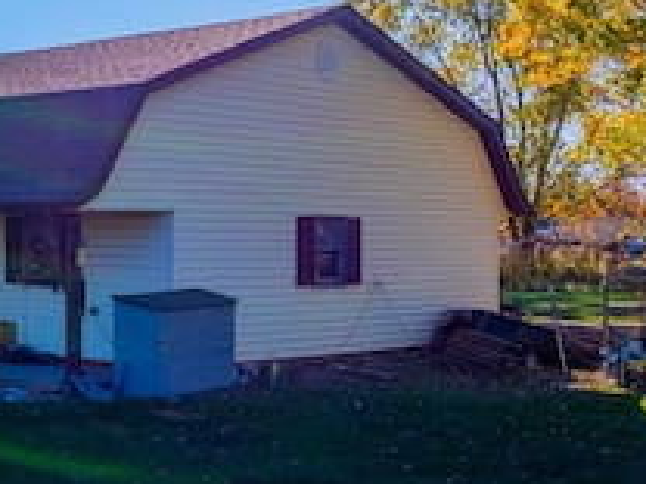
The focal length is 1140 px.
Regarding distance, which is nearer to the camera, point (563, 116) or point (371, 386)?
point (371, 386)

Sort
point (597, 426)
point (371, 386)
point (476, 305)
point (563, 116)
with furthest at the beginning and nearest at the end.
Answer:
point (563, 116)
point (476, 305)
point (371, 386)
point (597, 426)

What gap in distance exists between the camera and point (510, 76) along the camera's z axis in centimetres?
3519

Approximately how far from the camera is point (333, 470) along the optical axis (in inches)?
344

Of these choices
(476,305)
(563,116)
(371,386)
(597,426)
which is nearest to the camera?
(597,426)

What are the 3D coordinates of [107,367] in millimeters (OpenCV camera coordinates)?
(-2649, 1554, 13814)

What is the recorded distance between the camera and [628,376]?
570 inches

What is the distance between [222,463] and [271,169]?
683 centimetres

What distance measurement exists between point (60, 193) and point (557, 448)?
5706 mm

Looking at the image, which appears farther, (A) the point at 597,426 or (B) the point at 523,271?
(B) the point at 523,271

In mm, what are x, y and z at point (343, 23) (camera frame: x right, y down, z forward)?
(211, -2929, 15766)

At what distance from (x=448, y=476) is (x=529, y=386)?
18.9 ft

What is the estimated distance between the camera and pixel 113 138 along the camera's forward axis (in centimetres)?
1266

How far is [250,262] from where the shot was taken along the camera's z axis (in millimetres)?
14758

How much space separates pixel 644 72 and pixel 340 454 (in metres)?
5.64

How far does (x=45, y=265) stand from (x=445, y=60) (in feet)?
74.0

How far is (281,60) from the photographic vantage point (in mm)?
15108

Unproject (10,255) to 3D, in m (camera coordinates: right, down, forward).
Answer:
(-4.19, 0.18, 14.93)

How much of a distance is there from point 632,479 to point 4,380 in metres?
6.91

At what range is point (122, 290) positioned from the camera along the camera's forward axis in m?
14.0

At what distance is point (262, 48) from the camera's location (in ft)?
48.1

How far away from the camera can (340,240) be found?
16237 millimetres
